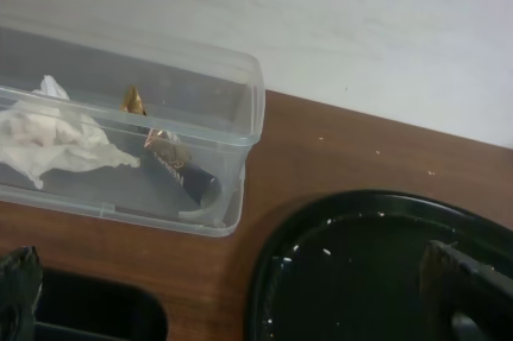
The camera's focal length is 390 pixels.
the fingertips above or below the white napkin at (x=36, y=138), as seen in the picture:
below
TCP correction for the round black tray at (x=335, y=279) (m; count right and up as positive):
[0.084, -0.182]
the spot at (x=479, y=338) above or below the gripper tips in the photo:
below
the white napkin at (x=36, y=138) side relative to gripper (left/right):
left
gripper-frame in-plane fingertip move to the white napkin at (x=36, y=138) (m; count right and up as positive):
[-0.160, -0.073]
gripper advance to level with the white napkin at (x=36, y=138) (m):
0.205
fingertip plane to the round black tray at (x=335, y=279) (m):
0.161
